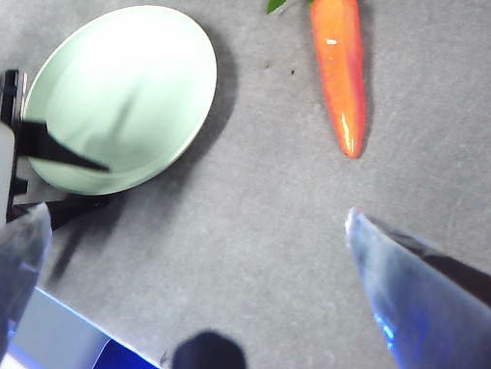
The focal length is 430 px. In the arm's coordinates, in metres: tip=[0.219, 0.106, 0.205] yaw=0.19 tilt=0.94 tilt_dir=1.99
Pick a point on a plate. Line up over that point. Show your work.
Plate: at (128, 91)
Going straight down, the gripper lands at: (282, 315)
Gap right in the image: about -0.131 m
Gap up in the image: about 0.208 m
Image right, in the arm's axes = (cos(yaw), sin(yaw)) = (cos(0.19), sin(0.19)) = (0.982, 0.189)
Image up, in the arm's axes = (-sin(yaw), cos(yaw)) = (-0.189, 0.982)
Move = gap right * image right + gap up * image up = -0.131 * (0.982, 0.189) + 0.208 * (-0.189, 0.982) = (-0.168, 0.179) m
Goal = tip + move = (0.219, 0.106) + (-0.168, 0.179) = (0.051, 0.285) m
Length of the move = sqrt((-0.168)^2 + 0.179^2) = 0.245 m
Already lined up (within 0.02 m)? 0.245 >= 0.02, so no
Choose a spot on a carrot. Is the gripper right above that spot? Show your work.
Carrot: at (339, 65)
Going straight down, the gripper lands at: (282, 315)
Gap right in the image: about 0.063 m
Gap up in the image: about 0.167 m
Image right, in the arm's axes = (cos(yaw), sin(yaw)) = (cos(0.19), sin(0.19)) = (0.982, 0.189)
Image up, in the arm's axes = (-sin(yaw), cos(yaw)) = (-0.189, 0.982)
Move = gap right * image right + gap up * image up = 0.063 * (0.982, 0.189) + 0.167 * (-0.189, 0.982) = (0.030, 0.176) m
Goal = tip + move = (0.219, 0.106) + (0.030, 0.176) = (0.249, 0.282) m
Length of the move = sqrt(0.030^2 + 0.176^2) = 0.179 m
Lined up (within 0.02 m)? 0.179 >= 0.02, so no
